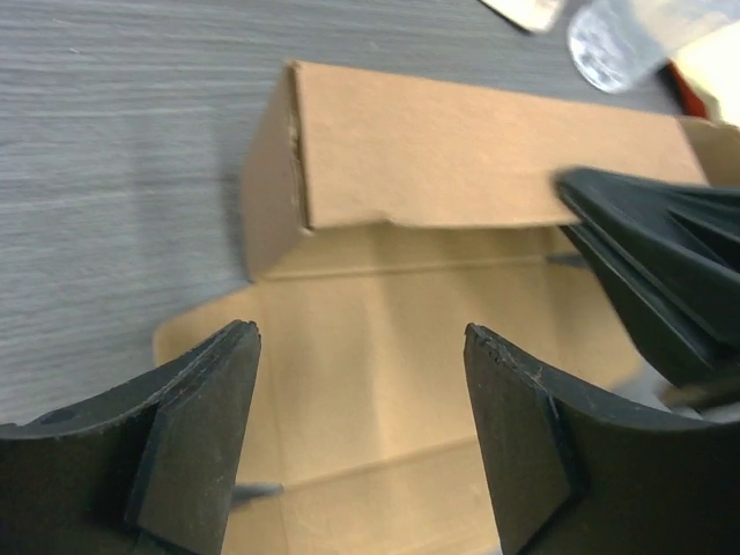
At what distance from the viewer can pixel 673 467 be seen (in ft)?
0.166

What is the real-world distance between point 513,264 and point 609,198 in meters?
0.108

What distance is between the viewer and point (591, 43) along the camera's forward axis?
0.305 meters

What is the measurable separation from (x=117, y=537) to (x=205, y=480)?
3.2cm

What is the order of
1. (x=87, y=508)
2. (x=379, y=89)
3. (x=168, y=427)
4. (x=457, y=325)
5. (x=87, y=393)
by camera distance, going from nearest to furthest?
(x=87, y=508)
(x=168, y=427)
(x=379, y=89)
(x=87, y=393)
(x=457, y=325)

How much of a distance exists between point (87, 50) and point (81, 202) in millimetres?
67

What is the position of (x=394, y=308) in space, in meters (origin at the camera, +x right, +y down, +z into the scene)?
(0.012, 0.014, 0.227)

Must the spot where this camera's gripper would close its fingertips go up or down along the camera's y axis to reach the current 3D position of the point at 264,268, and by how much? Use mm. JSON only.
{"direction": "up", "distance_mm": 23}

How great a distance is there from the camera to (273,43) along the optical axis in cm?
22.5

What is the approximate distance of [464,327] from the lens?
0.242m

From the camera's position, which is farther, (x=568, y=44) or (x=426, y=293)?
(x=568, y=44)

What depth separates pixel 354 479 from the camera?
0.204 meters

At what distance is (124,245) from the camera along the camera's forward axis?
0.183m

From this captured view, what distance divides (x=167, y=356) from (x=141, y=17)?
150mm

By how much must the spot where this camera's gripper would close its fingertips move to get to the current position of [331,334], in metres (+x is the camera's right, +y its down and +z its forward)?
(-0.015, 0.007, 0.062)

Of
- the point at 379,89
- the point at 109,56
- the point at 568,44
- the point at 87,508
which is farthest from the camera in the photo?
the point at 568,44

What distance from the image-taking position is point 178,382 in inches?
3.70

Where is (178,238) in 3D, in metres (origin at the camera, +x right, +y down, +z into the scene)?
(-0.081, -0.017, 0.191)

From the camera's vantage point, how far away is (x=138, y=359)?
0.583ft

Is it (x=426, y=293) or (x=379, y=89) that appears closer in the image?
(x=379, y=89)

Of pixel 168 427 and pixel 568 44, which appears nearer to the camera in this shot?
pixel 168 427

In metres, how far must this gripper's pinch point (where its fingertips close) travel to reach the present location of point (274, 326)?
0.066

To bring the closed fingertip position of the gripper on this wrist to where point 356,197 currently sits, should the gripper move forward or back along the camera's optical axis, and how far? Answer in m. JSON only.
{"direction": "back", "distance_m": 0.023}

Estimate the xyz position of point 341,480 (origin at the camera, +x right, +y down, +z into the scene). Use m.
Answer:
(-0.013, 0.089, 0.202)

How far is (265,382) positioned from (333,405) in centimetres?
3.3

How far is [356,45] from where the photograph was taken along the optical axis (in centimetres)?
24.5

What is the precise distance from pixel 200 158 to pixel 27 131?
0.064 metres
